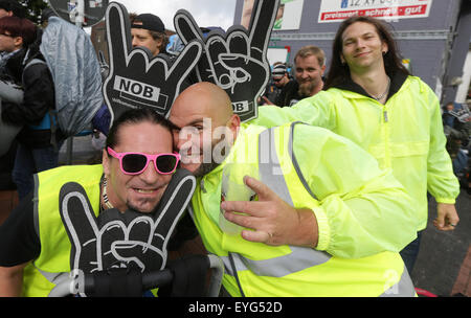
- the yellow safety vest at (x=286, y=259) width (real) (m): 0.594
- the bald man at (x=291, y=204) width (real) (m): 0.480
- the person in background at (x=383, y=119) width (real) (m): 0.595
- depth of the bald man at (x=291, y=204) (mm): 894
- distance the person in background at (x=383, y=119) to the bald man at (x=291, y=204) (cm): 57.9
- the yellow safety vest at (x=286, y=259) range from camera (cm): 89.1
